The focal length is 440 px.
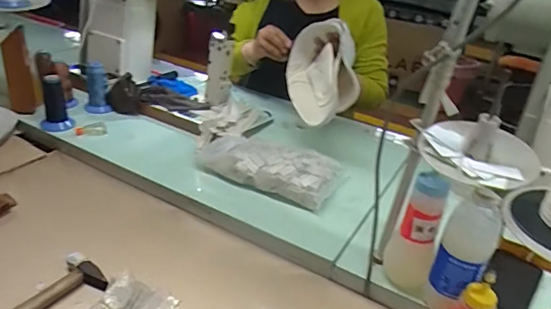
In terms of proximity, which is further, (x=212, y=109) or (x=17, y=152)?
(x=212, y=109)

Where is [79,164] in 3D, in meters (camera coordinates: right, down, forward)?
(-0.391, 0.020, 0.889)

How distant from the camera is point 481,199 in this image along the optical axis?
53.8 centimetres

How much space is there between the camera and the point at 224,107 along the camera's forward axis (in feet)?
3.415

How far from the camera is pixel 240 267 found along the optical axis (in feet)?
2.267

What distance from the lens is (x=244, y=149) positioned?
0.843 meters

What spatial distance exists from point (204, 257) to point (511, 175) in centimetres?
46.0

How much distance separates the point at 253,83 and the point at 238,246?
65.1cm

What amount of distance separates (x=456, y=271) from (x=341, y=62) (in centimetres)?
45.9

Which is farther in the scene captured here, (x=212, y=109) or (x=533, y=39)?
(x=212, y=109)

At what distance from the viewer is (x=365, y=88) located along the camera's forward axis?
1.195 m

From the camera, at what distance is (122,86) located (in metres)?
1.065

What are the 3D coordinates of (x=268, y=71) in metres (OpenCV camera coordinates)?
(-0.020, -0.231, 1.233)

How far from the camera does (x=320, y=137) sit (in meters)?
1.111

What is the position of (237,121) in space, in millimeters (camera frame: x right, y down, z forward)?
(-83, -72, 962)

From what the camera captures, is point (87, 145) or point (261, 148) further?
point (87, 145)

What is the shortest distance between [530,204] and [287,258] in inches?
14.84

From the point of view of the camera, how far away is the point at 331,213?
0.768 metres

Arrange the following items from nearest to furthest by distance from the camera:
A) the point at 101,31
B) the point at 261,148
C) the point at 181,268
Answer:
the point at 181,268 < the point at 261,148 < the point at 101,31

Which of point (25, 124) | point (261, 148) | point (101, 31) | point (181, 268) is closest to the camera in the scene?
point (181, 268)

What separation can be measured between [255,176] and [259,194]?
3.3cm

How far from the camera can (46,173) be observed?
0.877 meters

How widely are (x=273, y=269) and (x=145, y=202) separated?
0.966 ft
